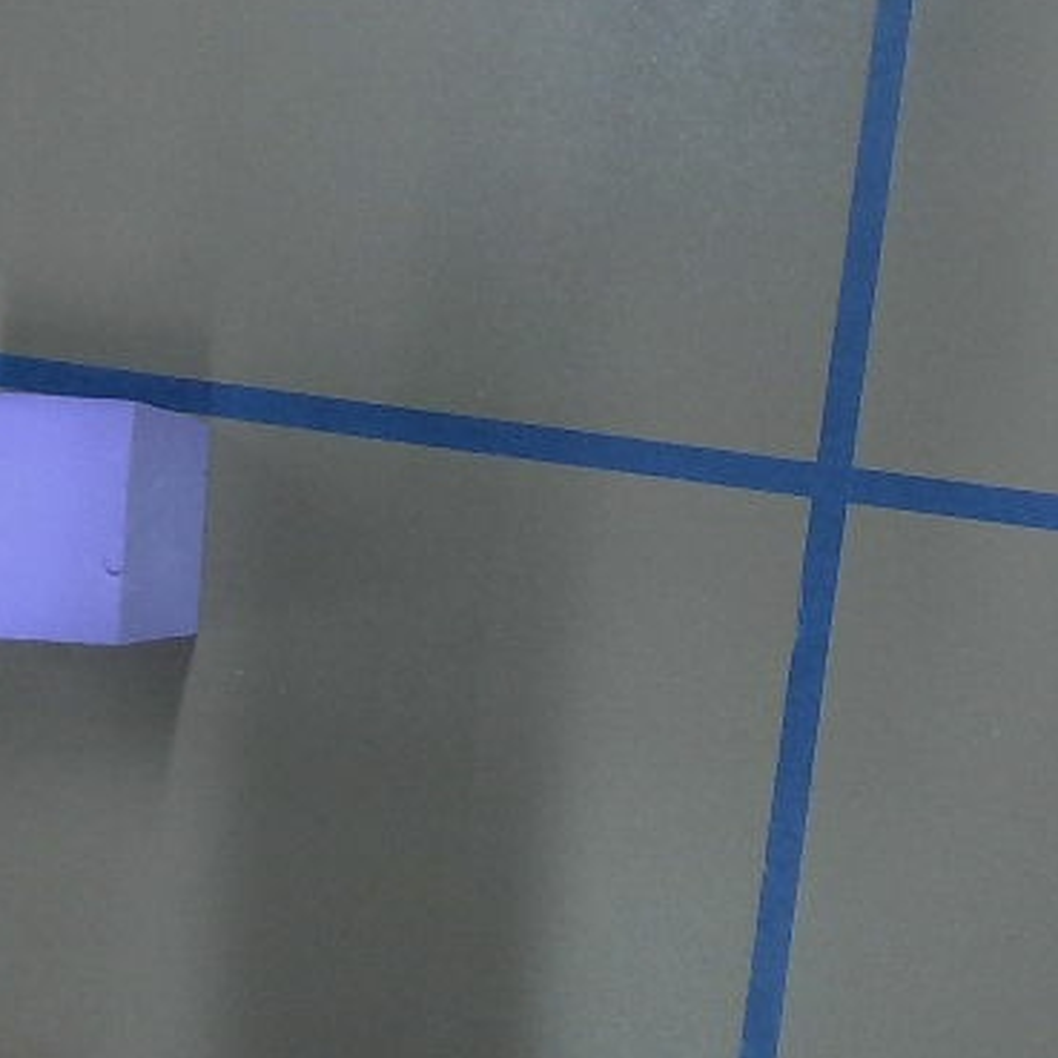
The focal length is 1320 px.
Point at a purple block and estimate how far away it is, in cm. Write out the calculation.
Pixel: (44, 517)
Opposite edges: (36, 638), (53, 398)
Apparent span = sqrt((53 - 36)^2 + (638 - 398)^2) = 241 px
Real span: about 5.9 cm
Depth = focal length * real span / apparent span = 1320 * 5.9 / 241 = 32.3 cm
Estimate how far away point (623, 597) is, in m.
0.380
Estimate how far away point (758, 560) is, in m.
0.379
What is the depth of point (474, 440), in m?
0.384
